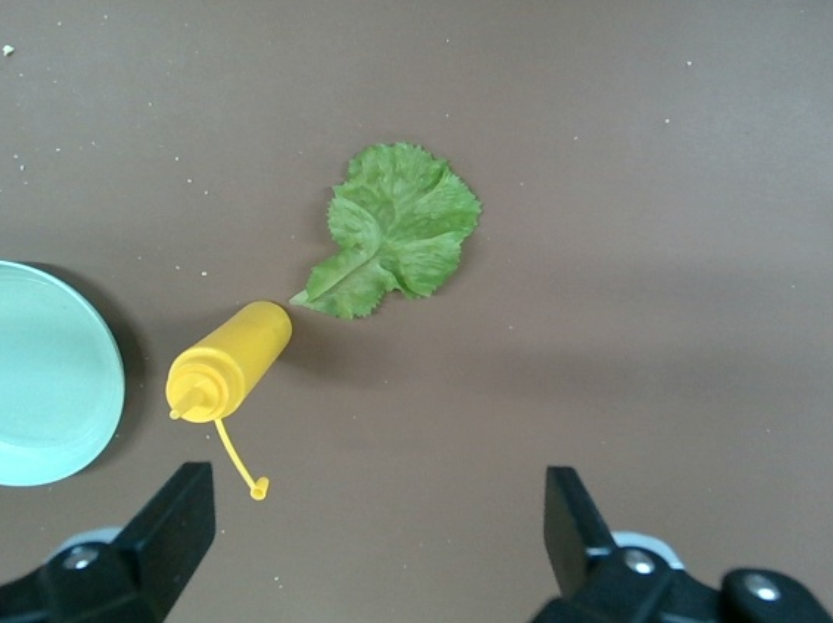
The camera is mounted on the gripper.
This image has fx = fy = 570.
the ruffled green lettuce leaf span across	11cm.
nearest to cam (the ruffled green lettuce leaf|the fallen yellow squeeze bottle)	The fallen yellow squeeze bottle.
range to the mint-green plate	49cm.
